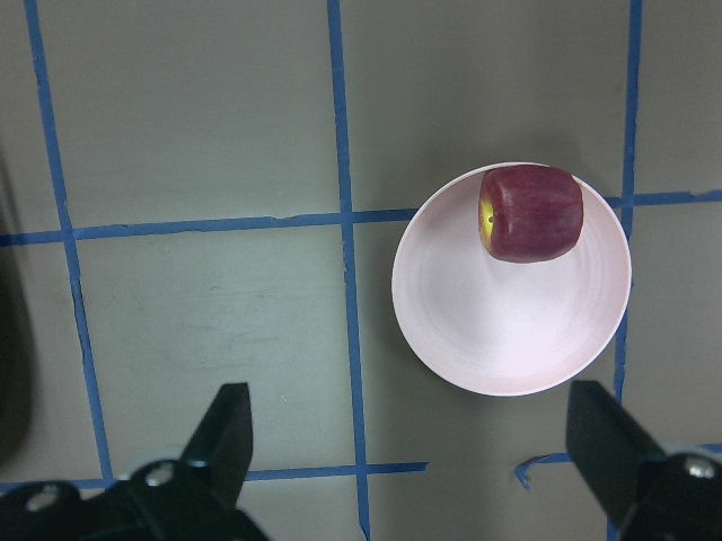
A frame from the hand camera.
Which way in the image, up or down, should the robot move the plate at 504,329 to put it at the apple?

up

Would advancing the gripper 10 cm along its pointing direction leave the fingertips short of the point level with the plate at 504,329?

Yes.

Would moving the gripper left take it away from the apple?

Yes.

If the goal is to move the gripper toward the plate at 504,329, is the correct sideways direction left or right?

right

